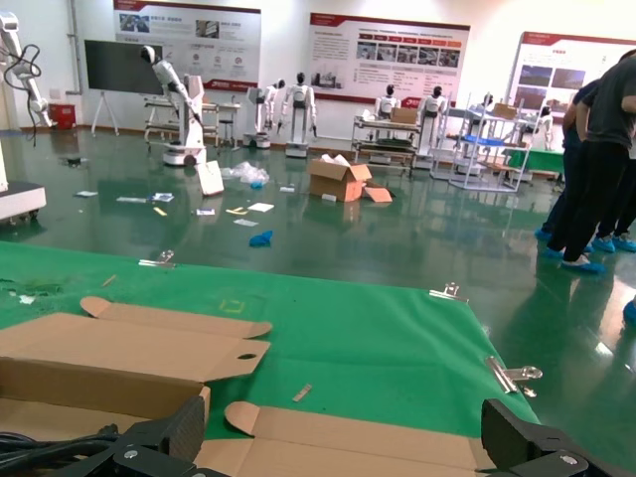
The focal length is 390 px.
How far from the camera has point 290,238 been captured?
3.308 m

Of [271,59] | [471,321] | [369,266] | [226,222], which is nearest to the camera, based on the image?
[471,321]

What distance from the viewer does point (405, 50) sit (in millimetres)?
5747

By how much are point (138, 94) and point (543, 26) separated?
612.4cm

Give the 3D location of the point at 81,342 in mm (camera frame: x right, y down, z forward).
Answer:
(-301, 128, 488)

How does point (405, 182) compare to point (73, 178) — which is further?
point (405, 182)

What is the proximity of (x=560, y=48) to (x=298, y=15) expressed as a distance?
377.3 cm

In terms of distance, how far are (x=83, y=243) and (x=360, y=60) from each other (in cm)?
478.8

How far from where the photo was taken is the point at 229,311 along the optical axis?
0.661 m

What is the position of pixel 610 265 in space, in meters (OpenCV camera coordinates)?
(2.471, 0.210, 3.274)

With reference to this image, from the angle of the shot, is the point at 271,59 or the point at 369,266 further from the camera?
the point at 271,59

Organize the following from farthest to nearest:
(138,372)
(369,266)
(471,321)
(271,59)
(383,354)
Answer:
(271,59), (369,266), (471,321), (383,354), (138,372)

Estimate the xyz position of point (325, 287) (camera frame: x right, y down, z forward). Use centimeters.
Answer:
(1.1, 9.3, 78.2)

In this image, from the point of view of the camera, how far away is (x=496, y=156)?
5.701 m

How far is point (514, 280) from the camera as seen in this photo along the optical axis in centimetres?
288.3

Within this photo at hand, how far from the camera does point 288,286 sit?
2.523ft

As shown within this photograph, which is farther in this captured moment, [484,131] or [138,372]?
[484,131]

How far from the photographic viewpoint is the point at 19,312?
1.943 ft

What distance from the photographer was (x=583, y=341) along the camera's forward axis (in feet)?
7.040

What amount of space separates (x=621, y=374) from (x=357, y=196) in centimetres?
307.0

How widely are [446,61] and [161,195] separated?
14.630 ft

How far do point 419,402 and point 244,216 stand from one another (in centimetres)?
337.0

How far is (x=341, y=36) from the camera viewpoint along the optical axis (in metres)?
5.843
